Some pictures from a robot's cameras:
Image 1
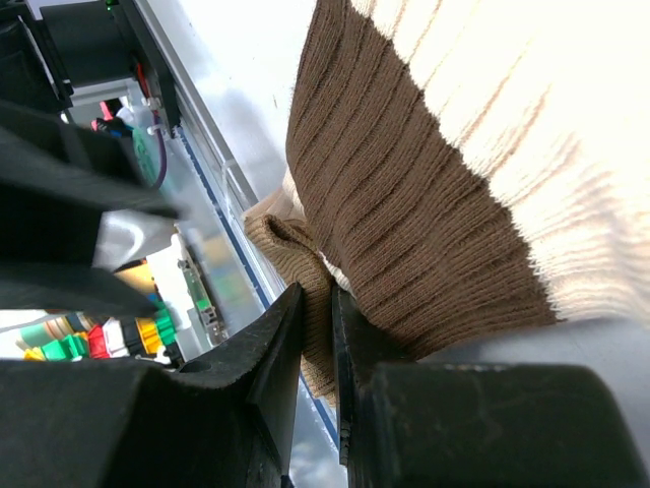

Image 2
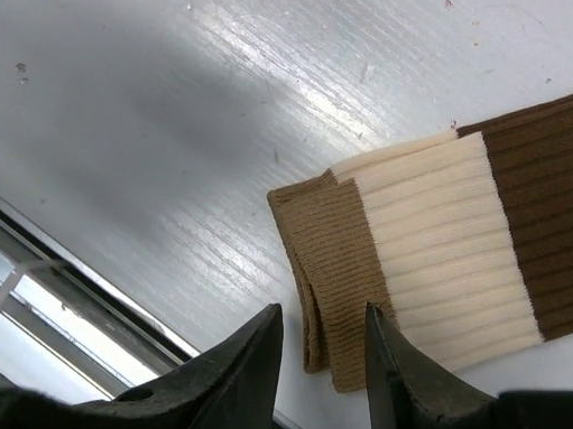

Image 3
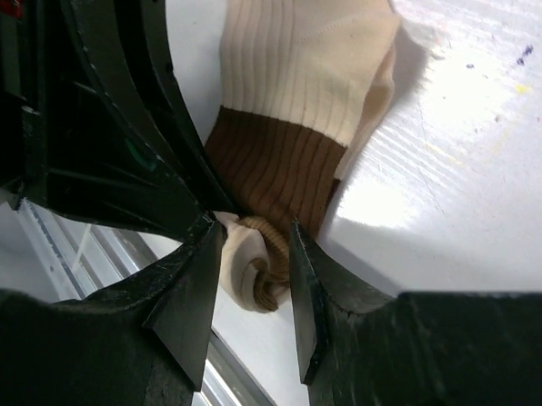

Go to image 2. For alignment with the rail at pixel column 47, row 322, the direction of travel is left.
